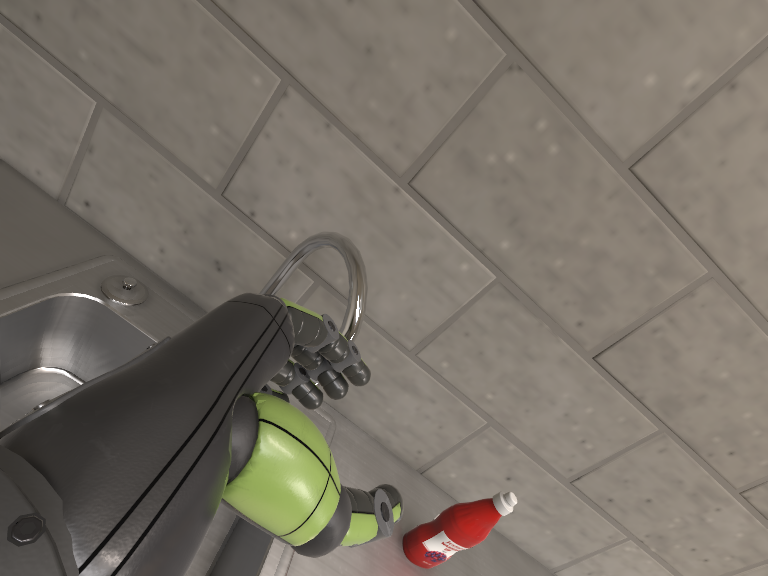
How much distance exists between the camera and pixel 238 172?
555 mm

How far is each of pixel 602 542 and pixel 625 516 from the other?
0.099 metres

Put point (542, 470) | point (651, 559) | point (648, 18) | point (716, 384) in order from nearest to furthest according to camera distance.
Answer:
point (648, 18)
point (716, 384)
point (542, 470)
point (651, 559)

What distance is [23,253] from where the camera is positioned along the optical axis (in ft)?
1.677

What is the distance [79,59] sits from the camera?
52.0 cm

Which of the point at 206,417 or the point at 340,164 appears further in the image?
the point at 340,164

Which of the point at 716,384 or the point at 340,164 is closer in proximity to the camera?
the point at 340,164

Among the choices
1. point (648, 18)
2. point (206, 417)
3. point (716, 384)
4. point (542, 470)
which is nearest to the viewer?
point (206, 417)

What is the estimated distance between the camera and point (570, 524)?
766mm

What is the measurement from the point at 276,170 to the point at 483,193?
332 millimetres

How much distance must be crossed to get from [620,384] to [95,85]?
3.353ft

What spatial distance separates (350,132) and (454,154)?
161 millimetres

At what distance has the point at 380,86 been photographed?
0.482m

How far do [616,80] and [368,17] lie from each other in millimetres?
340

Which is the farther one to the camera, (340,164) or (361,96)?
(340,164)

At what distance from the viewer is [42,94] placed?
1.799ft

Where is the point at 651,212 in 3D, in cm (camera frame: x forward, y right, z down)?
(50.0, 39.7, -11.2)

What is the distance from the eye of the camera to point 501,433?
0.693 metres

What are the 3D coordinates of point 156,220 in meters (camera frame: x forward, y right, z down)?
(0.609, -0.412, -0.122)

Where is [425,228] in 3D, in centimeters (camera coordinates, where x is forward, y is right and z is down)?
(55.0, 6.8, -9.7)

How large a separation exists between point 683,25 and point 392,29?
36.1cm

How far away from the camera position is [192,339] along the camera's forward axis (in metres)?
0.096

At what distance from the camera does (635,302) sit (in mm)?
554
